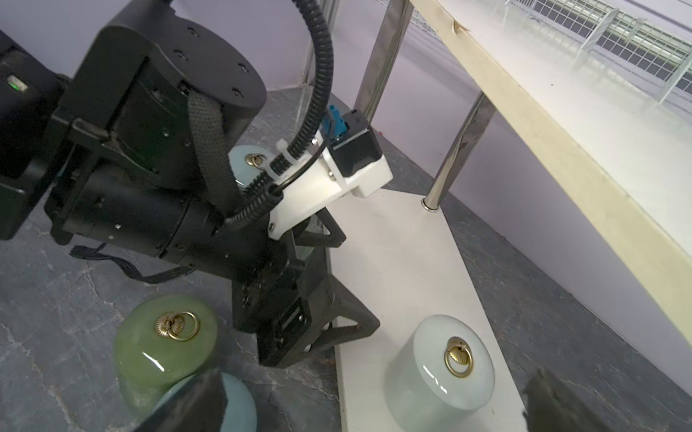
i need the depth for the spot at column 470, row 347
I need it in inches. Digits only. 11.6
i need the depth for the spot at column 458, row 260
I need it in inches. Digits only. 19.8
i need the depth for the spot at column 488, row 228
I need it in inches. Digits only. 27.4
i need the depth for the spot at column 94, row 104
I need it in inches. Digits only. 5.9
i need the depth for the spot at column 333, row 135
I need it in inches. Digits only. 8.7
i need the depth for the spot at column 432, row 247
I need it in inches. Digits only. 19.9
